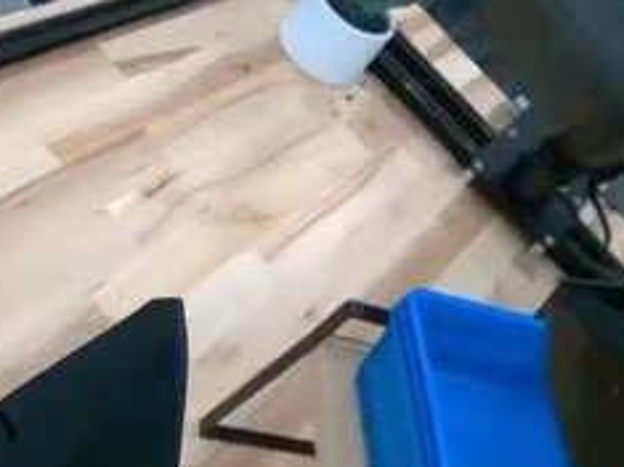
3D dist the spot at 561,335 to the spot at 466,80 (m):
0.971
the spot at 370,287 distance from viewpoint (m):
0.756
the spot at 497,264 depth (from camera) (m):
0.881
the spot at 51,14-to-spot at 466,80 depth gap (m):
0.336
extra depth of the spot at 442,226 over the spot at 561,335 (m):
0.756
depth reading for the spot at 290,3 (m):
0.934
